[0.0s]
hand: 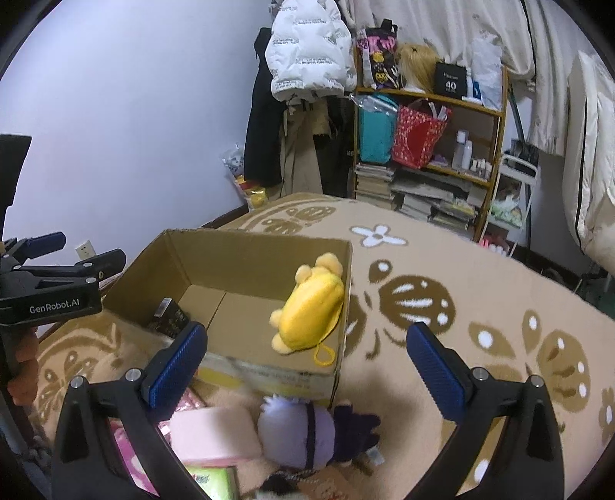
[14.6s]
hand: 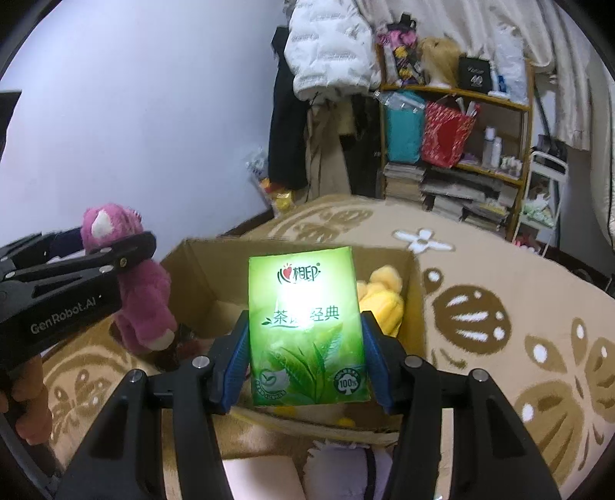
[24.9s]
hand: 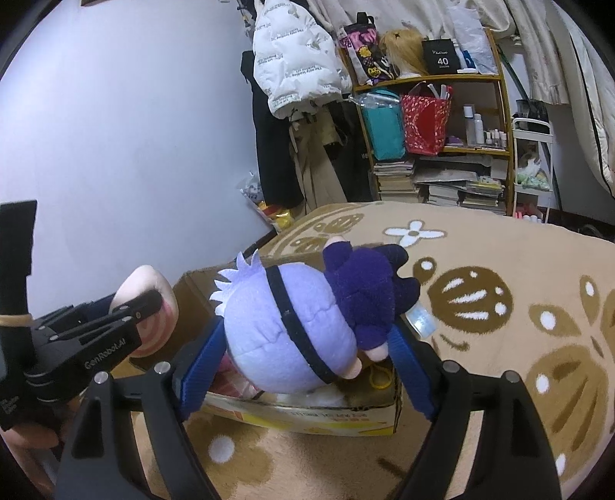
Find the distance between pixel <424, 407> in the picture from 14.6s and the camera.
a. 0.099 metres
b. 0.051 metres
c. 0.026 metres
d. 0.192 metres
b
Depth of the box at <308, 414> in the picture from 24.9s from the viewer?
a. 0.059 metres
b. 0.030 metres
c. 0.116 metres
c
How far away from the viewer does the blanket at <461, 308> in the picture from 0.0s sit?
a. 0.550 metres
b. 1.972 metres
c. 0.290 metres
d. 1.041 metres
c
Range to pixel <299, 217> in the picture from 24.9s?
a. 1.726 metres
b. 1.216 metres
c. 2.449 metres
b
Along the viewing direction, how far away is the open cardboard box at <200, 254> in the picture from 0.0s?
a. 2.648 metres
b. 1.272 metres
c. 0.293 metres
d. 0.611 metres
c
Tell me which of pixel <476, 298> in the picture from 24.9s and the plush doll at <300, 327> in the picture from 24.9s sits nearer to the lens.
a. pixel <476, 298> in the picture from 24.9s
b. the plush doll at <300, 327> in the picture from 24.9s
b
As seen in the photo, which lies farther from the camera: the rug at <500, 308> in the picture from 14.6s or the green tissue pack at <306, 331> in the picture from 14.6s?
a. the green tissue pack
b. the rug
b
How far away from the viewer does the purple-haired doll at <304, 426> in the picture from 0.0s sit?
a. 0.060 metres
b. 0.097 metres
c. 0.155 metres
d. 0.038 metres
c
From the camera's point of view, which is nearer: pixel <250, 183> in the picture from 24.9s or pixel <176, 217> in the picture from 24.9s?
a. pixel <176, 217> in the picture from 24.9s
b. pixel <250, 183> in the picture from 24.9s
a
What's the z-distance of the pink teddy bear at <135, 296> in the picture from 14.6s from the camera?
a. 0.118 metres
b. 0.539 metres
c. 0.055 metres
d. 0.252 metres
a
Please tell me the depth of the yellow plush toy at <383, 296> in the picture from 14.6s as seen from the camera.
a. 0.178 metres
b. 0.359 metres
a
